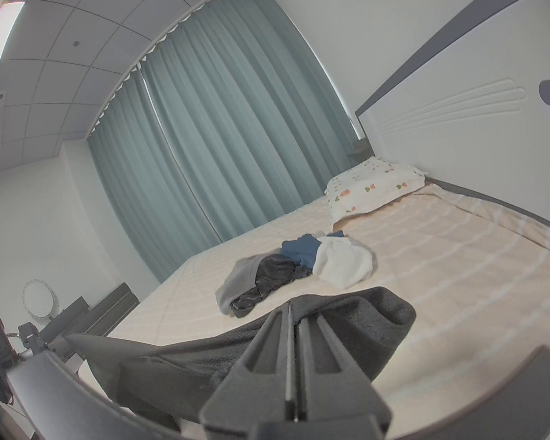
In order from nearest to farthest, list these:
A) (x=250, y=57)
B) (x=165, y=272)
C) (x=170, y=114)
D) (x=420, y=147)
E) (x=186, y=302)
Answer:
(x=420, y=147)
(x=186, y=302)
(x=250, y=57)
(x=170, y=114)
(x=165, y=272)

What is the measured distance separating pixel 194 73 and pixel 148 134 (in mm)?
873

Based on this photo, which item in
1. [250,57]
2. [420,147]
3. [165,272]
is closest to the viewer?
[420,147]

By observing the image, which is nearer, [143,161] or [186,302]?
[186,302]

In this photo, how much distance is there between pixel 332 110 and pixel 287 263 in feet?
4.705

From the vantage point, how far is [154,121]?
164.8cm

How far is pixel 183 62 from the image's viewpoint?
137.5 cm

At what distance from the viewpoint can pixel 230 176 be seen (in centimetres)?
170.6

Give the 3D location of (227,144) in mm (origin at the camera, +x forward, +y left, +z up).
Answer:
(1602, 462, 710)

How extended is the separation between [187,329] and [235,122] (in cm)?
160.8

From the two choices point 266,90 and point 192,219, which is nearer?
point 266,90

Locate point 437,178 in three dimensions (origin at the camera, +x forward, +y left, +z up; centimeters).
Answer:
(49.2, -59.6, 14.9)

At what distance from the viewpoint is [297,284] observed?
523 mm

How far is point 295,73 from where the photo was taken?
1279mm

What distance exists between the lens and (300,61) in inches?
48.22

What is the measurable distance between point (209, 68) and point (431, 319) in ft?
7.238

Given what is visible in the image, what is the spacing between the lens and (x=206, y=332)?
50.4cm

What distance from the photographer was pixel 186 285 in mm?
1023

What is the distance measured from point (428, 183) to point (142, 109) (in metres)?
2.689

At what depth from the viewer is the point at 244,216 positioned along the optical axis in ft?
5.966

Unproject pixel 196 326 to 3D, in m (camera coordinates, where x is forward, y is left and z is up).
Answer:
(0.566, 0.287, -0.381)

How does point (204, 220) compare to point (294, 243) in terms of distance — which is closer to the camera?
point (294, 243)

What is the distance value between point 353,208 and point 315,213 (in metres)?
0.358
